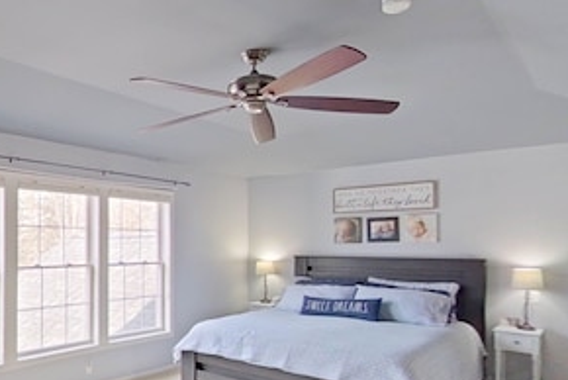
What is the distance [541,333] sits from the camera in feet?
16.5

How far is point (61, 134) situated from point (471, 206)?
13.4 ft

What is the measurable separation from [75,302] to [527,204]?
440cm

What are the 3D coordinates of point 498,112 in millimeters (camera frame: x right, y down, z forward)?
(1596, -569, 4632)

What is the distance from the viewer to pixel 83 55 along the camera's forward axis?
290 cm

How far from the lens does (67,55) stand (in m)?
2.88

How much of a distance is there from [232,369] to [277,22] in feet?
9.48

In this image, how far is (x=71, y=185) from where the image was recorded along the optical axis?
4.47 metres

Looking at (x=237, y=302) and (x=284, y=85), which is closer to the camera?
(x=284, y=85)

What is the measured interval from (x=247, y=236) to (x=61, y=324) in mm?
3049

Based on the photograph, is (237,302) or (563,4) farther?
(237,302)

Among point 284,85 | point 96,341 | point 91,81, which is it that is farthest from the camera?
point 96,341

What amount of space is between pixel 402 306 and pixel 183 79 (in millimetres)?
3085

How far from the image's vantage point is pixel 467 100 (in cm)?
435

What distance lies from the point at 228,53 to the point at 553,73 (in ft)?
7.01

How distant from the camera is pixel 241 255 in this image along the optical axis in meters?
6.79

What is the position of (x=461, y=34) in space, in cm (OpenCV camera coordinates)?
(88, -81, 314)

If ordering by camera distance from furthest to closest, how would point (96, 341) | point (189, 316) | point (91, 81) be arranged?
point (189, 316), point (96, 341), point (91, 81)

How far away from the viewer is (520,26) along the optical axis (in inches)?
120

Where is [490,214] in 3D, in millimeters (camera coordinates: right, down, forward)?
(1907, 290, 5581)

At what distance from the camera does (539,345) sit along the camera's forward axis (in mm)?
4923

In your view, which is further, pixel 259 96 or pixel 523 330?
pixel 523 330

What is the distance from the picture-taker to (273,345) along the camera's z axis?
407cm
